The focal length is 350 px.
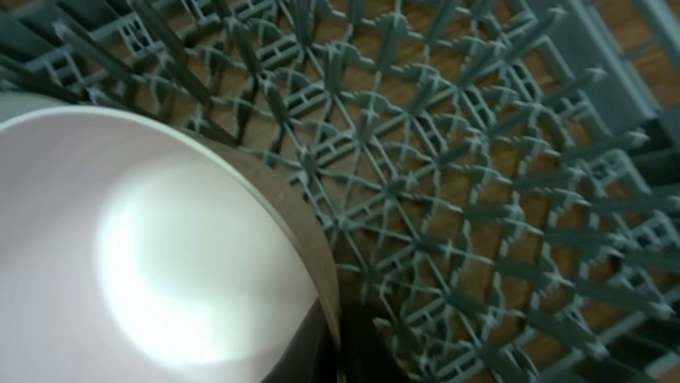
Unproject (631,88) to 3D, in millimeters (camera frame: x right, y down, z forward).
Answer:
(226, -78, 262)

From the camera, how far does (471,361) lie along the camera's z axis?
292 mm

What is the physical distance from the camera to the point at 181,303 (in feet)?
0.412

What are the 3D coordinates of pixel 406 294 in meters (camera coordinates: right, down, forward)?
(0.060, 0.090, 0.298)

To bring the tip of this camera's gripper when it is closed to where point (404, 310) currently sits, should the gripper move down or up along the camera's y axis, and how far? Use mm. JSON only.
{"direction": "down", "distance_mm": 68}

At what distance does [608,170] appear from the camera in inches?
11.32

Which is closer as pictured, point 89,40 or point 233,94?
point 89,40

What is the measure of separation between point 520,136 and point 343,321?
0.276 m

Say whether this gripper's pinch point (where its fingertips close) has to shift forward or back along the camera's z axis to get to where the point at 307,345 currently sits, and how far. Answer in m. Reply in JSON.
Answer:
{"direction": "back", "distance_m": 0.027}

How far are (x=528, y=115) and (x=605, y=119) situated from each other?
64 millimetres

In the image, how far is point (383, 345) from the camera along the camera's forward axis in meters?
0.068

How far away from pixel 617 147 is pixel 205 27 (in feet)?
1.193

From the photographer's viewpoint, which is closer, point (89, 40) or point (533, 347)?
point (89, 40)

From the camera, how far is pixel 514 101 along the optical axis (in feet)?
0.973

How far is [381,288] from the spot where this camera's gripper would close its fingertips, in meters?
0.212

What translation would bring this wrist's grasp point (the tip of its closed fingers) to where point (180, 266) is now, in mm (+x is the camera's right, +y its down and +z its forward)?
(-56, -7, 29)

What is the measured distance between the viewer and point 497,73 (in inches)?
11.75

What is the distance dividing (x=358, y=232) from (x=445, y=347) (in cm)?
12.2

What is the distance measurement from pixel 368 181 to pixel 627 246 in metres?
0.229

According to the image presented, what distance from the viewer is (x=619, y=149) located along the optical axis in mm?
265

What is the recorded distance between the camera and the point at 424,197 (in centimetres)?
30.0

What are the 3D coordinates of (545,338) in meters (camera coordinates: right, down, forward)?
(0.179, 0.128, 0.294)

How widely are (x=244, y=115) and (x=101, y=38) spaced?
14.2 cm

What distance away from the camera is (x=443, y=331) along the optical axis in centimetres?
29.3
